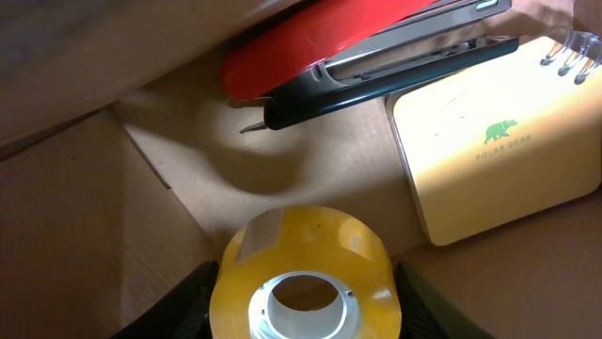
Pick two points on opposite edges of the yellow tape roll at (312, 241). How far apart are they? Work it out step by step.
True span ≈ 4.3 cm
Edge pixels: (219, 272), (391, 272)
Span in pixels = 391 - 219 = 172 px
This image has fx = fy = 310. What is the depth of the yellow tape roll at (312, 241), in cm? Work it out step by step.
Distance = focal length · true span / span in pixels = 310 · 4.3 / 172 = 7.8 cm
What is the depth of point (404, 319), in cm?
7.9
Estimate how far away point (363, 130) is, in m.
0.130
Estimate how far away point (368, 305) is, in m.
0.075
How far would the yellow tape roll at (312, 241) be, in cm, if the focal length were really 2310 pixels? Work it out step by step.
Distance = focal length · true span / span in pixels = 2310 · 4.3 / 172 = 57.8 cm
